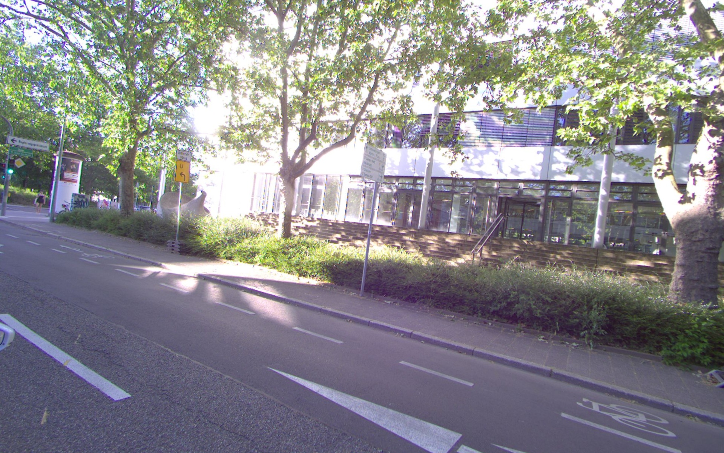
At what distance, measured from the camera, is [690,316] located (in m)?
6.28

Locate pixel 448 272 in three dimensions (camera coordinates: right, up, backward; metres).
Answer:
(2.07, -0.85, -9.05)

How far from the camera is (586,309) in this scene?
6.91 metres

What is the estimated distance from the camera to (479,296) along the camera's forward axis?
8.10 m

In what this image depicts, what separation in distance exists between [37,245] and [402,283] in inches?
447

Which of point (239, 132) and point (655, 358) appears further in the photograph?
point (239, 132)

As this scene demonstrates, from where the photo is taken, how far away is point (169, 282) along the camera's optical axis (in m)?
8.54

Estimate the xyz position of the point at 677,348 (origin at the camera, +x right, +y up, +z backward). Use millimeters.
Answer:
(5241, -1788, -6212)

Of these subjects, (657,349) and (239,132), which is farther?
(239,132)

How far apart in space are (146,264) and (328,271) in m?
5.53

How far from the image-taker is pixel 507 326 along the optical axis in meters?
7.58

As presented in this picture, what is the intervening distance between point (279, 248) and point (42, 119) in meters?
41.5

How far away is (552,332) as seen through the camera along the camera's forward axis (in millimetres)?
7259

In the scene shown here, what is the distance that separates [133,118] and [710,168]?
1760 centimetres

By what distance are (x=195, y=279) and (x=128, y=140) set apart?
36.7 feet

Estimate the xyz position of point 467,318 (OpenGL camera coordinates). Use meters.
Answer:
(2.23, -1.70, -8.03)

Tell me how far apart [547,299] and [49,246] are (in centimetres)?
1427

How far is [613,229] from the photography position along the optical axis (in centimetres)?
4682

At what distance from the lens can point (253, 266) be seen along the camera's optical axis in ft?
37.7

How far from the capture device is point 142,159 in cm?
1873

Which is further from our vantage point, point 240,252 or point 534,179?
point 534,179

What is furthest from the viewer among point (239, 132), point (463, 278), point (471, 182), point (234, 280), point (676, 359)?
point (471, 182)

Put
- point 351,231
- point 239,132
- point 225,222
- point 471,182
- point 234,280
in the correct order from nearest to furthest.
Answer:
point 234,280 < point 239,132 < point 225,222 < point 351,231 < point 471,182
